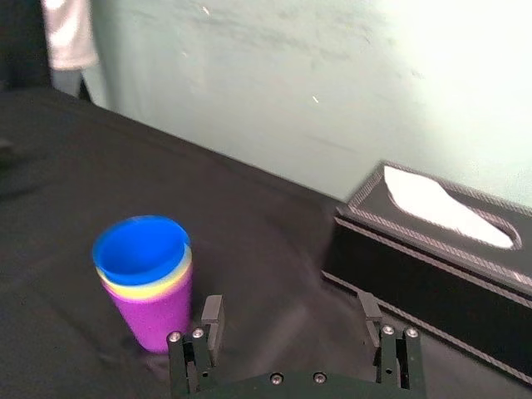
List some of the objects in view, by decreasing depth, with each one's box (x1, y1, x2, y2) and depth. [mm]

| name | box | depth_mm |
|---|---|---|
| purple plastic cup | [92, 216, 192, 353] | 266 |
| black tissue box | [323, 162, 532, 384] | 260 |
| yellow plastic cup | [96, 246, 192, 301] | 229 |

